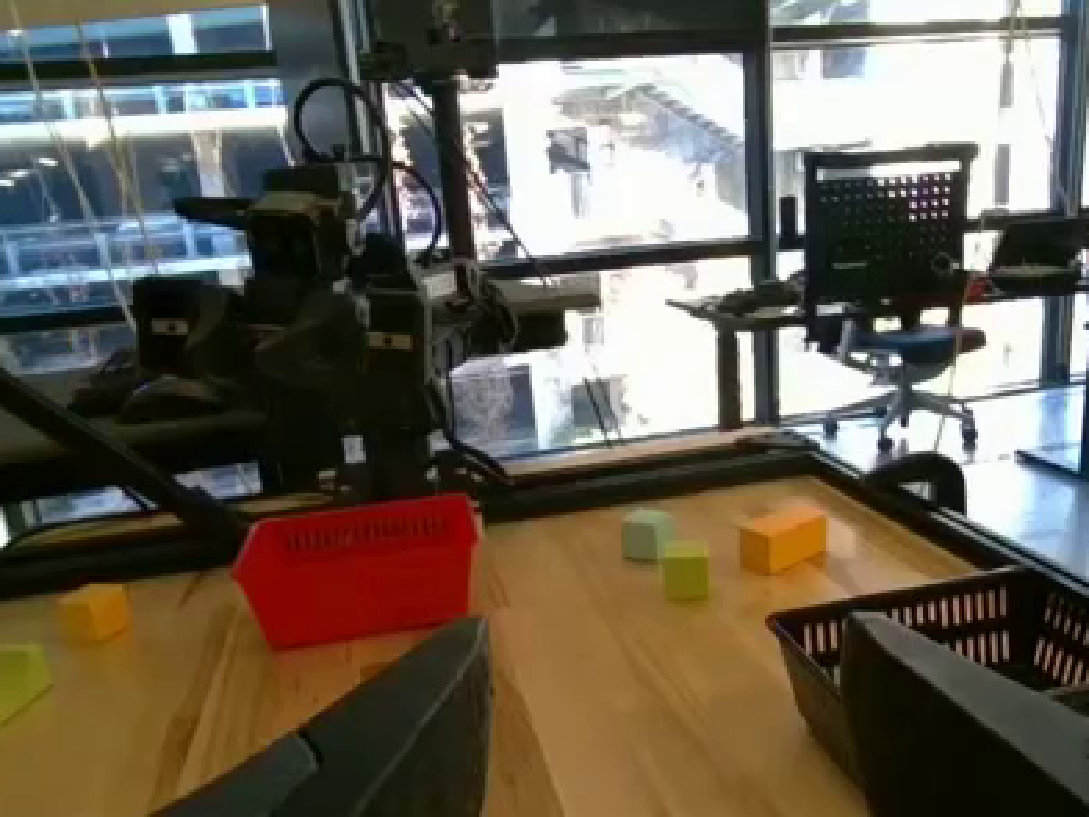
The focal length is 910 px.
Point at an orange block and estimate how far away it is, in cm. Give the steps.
Location: (788, 535)
Opposite edges: (739, 557), (824, 522)
Span in the image = √((824 − 739)² + (557 − 522)²) = 92 px
True span ≈ 6.9 cm
Depth = focal length × true span / span in the image = 910 × 6.9 / 92 = 68.2 cm
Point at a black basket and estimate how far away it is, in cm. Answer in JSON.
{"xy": [1023, 624], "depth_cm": 46.8}
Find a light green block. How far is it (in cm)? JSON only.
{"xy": [683, 552], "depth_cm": 59.7}
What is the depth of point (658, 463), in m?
0.851
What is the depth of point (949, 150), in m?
2.572
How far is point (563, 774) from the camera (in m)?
0.425
